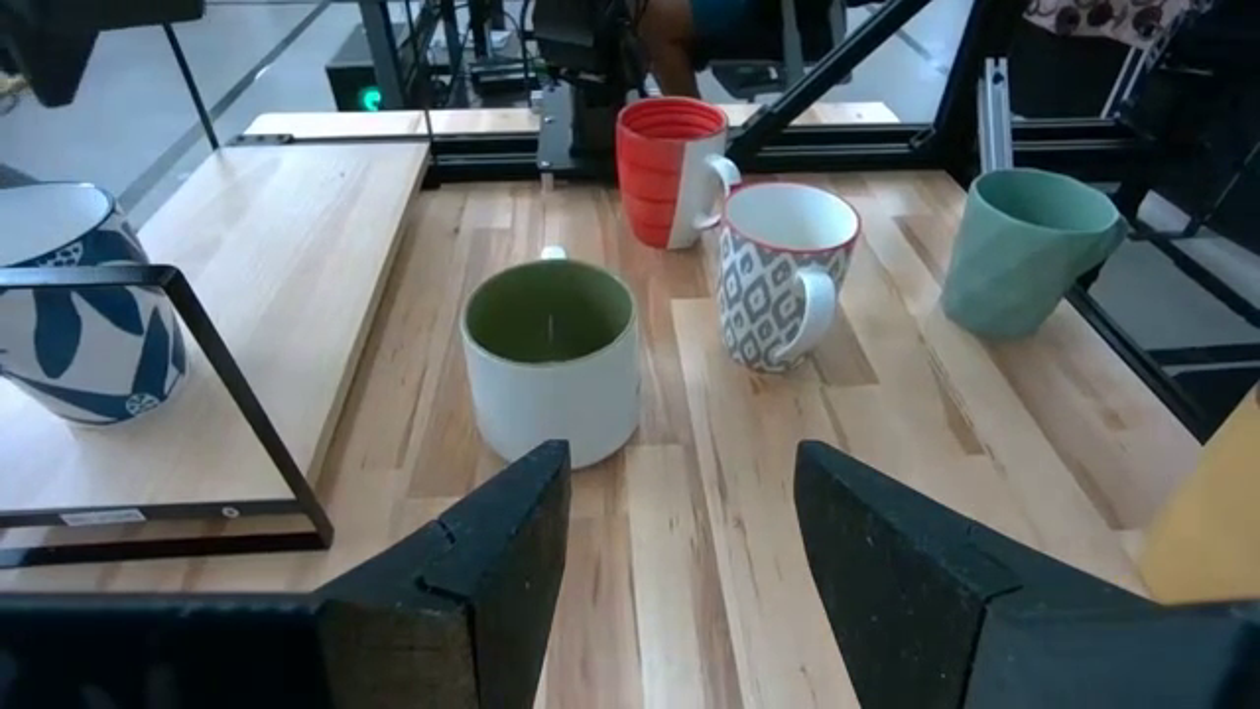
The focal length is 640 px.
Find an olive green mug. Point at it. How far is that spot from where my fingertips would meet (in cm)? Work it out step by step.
Where the fingertips would meet: at (693, 472), depth ≈ 11.0 cm
Olive green mug: at (1020, 264), depth ≈ 41.5 cm
Ahead = object depth - fingertip depth = 41.5 - 11.0 = 30.5 cm
Right of the fingertips ≈ 24.3 cm
Down from the fingertips ≈ -8.2 cm
Distance = √(ahead² + right² + down²) = √(30.5² + 24.3² + (-8.2)²) = 39.8 cm
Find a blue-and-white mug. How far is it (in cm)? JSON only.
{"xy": [93, 357], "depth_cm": 29.7}
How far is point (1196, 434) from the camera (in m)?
0.399
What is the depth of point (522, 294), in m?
0.380
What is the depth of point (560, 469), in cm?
9.3
